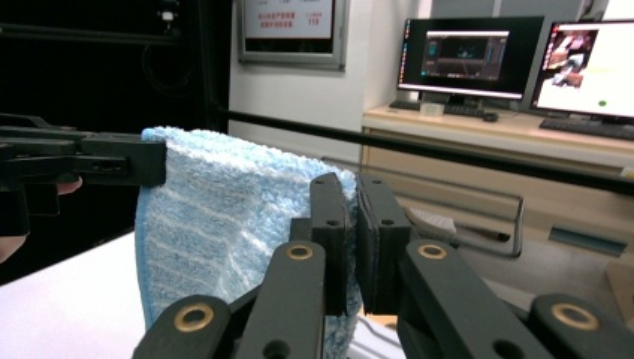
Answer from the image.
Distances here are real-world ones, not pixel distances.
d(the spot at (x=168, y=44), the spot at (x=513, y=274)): 196.6 cm
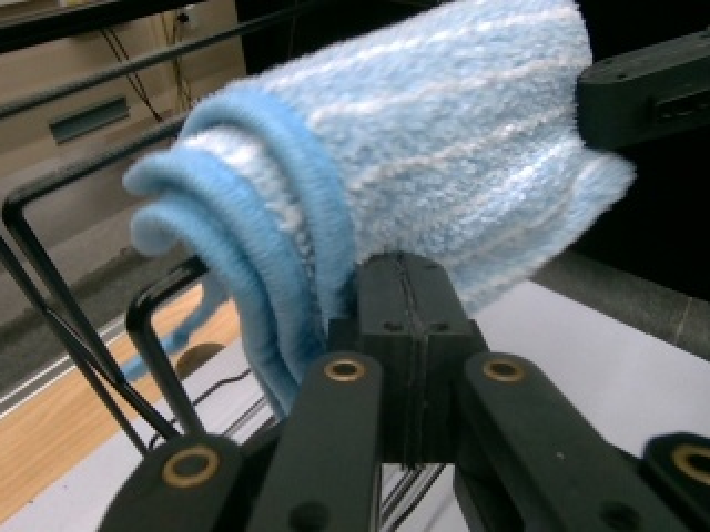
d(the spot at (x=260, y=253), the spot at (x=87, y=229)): 165.2 cm
